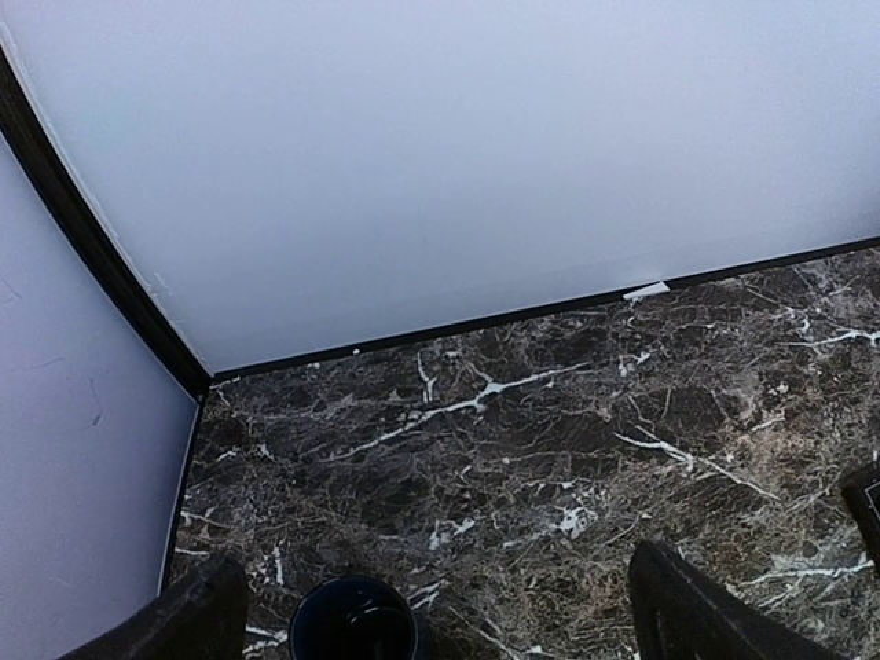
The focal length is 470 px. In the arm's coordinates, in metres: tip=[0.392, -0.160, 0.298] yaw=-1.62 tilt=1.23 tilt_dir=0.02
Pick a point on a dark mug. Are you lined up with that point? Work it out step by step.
Dark mug: at (352, 622)
Where the gripper would land, going straight down: below the image
Offset right in the image ≈ -0.119 m
Offset up in the image ≈ 0.045 m
Image right, in the arm's axes = (cos(yaw), sin(yaw)) = (cos(-1.62), sin(-1.62)) = (-0.049, -0.999)
Image up, in the arm's axes = (-sin(yaw), cos(yaw)) = (0.999, -0.049)
Move = offset right · image right + offset up · image up = -0.119 · (-0.049, -0.999) + 0.045 · (0.999, -0.049) = (0.051, 0.117) m
New position = tip + move = (0.392, -0.160) + (0.051, 0.117) = (0.443, -0.043) m
Length of the move = √(0.051² + 0.117²) = 0.128 m
Lined up (within 0.02 m)? 0.128 ≥ 0.02, so no
